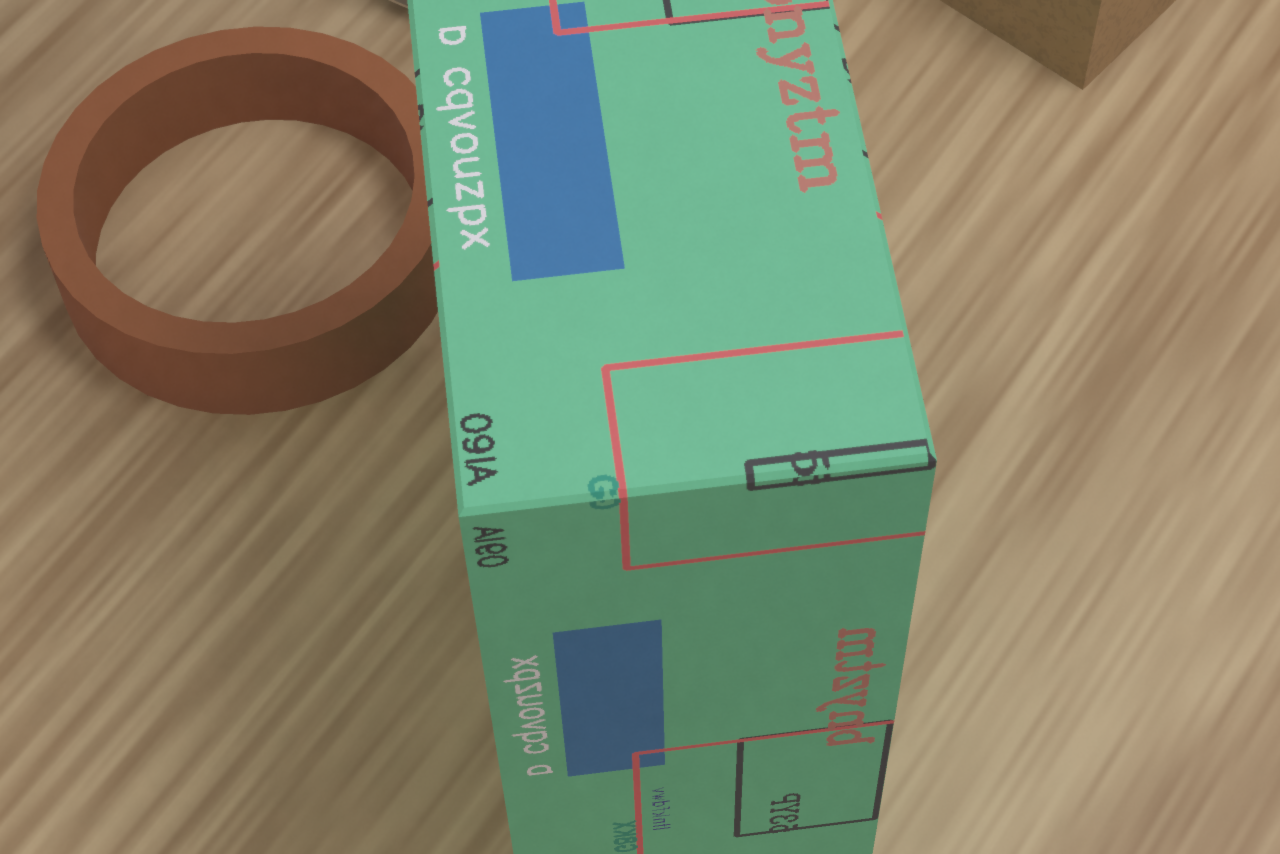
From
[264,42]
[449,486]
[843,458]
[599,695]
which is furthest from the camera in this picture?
[264,42]

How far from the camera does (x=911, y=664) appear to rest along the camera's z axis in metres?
0.495

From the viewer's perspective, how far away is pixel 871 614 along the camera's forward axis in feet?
1.094

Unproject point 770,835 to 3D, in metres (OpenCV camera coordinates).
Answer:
(0.021, 0.067, 0.396)

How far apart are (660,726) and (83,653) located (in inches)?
7.37

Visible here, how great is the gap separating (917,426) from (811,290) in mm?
25

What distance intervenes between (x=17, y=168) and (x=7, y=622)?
122mm

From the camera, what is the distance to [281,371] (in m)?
0.519

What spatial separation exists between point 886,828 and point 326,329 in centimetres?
15.8

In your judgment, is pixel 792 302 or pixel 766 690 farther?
pixel 766 690

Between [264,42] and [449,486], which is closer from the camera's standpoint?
[449,486]

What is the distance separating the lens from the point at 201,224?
1.836ft

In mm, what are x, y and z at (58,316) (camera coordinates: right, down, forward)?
(-132, -25, 546)

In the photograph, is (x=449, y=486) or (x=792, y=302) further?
(x=449, y=486)

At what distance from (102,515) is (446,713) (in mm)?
90

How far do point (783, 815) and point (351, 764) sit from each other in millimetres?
126

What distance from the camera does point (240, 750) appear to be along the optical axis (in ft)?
1.599

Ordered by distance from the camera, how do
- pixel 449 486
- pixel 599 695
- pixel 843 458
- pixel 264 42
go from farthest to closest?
pixel 264 42
pixel 449 486
pixel 599 695
pixel 843 458

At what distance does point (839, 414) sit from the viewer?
30.3 cm

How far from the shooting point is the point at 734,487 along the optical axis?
30.0cm

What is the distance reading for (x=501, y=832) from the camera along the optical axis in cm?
47.7

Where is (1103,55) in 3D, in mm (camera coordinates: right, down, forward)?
(111, -89, 573)

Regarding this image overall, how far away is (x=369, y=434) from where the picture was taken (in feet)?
1.731
